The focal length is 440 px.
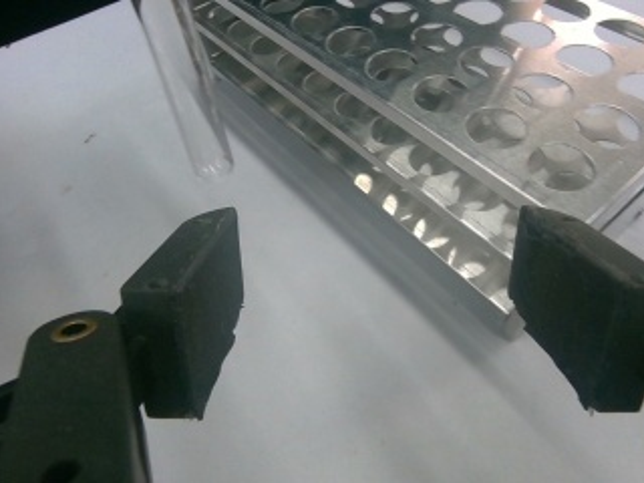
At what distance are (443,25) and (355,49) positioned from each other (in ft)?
0.12

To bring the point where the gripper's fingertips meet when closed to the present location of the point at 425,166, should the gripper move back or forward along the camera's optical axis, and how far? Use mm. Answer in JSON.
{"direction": "forward", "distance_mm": 52}

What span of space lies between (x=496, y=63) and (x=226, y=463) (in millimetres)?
170

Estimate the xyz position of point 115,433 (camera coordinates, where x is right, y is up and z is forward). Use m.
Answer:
(-0.024, -0.023, 0.053)

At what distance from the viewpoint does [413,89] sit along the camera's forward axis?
0.15m

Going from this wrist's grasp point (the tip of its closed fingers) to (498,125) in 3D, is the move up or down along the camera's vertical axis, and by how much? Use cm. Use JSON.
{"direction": "up", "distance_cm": 4.3}

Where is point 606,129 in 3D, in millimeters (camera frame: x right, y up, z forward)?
(86, 34, 126)

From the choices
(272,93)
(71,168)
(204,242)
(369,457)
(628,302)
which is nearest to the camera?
(628,302)

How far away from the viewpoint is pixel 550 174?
121mm

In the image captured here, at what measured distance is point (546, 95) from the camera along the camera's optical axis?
5.40 inches

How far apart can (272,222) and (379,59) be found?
0.305ft

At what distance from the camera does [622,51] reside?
0.477 ft

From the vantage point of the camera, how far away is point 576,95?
0.444 ft

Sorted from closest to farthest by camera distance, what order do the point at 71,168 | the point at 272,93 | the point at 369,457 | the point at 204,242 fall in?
the point at 204,242 < the point at 369,457 < the point at 272,93 < the point at 71,168

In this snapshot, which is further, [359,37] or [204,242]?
[359,37]

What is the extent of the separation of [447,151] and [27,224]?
218mm

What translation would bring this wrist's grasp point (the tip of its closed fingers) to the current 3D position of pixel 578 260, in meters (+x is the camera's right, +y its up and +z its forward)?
(0.031, 0.003, -0.036)

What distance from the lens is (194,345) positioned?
76 millimetres

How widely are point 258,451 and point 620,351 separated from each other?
0.419 ft

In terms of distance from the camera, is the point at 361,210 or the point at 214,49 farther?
the point at 214,49

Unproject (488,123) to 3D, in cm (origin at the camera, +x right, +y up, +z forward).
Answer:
(5.2, 3.7, 13.4)

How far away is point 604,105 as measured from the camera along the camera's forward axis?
5.18 inches

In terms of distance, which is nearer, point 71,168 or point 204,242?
point 204,242

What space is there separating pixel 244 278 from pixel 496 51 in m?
0.14

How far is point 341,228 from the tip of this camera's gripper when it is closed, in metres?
0.10

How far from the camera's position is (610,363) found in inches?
2.77

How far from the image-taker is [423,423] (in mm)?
156
